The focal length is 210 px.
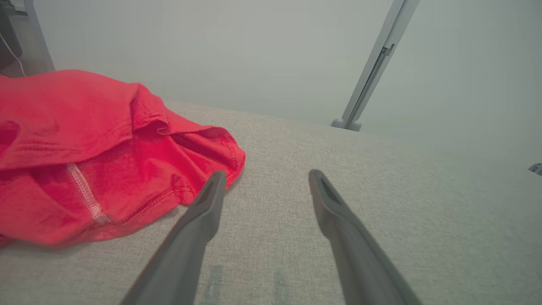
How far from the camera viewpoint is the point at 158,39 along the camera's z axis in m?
0.558

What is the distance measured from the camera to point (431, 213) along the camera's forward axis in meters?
0.248

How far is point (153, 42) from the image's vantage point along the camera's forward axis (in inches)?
22.10

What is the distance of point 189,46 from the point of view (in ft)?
1.886

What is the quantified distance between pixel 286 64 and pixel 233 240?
581 mm

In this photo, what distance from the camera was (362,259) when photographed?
0.062 metres

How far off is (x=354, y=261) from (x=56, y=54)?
89.3cm

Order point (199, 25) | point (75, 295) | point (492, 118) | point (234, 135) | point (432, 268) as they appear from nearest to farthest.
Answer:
1. point (75, 295)
2. point (432, 268)
3. point (234, 135)
4. point (199, 25)
5. point (492, 118)

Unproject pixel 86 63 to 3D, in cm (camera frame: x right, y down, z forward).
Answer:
(-54.9, -29.5, 58.5)

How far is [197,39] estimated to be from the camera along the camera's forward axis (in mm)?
566

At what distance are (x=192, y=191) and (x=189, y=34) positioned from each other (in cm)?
54.3

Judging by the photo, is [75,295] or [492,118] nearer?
[75,295]

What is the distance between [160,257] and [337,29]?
0.681 meters

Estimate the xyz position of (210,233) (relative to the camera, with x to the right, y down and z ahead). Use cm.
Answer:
(-2.4, 2.9, 8.2)

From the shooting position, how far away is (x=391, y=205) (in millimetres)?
243

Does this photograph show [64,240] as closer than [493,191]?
Yes

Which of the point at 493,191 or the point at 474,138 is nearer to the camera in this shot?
the point at 493,191

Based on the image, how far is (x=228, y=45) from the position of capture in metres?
0.579

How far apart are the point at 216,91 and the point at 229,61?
104 mm

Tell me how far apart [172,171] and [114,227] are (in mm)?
63

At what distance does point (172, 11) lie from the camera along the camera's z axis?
519 millimetres

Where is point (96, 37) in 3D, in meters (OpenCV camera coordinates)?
(-0.485, -0.349, 0.544)

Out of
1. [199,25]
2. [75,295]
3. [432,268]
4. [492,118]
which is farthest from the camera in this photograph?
[492,118]
